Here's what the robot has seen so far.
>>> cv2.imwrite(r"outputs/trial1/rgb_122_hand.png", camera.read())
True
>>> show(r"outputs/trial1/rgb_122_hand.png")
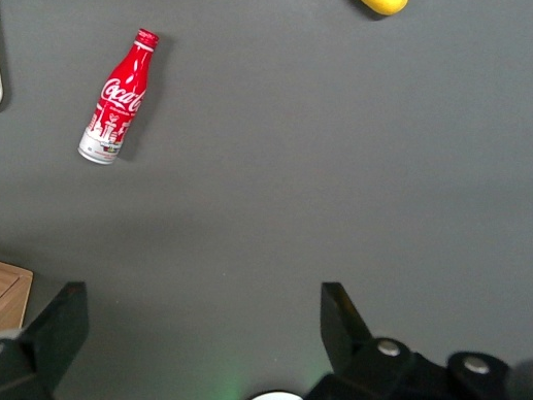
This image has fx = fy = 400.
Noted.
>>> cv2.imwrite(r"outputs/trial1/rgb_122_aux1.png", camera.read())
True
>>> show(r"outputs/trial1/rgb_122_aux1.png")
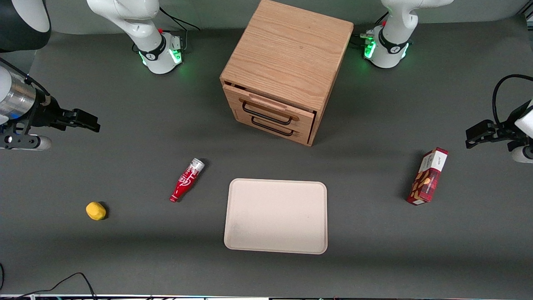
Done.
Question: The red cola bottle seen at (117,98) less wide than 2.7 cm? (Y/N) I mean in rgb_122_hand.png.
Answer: N

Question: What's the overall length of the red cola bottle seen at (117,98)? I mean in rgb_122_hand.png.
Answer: It's about 19.6 cm long.

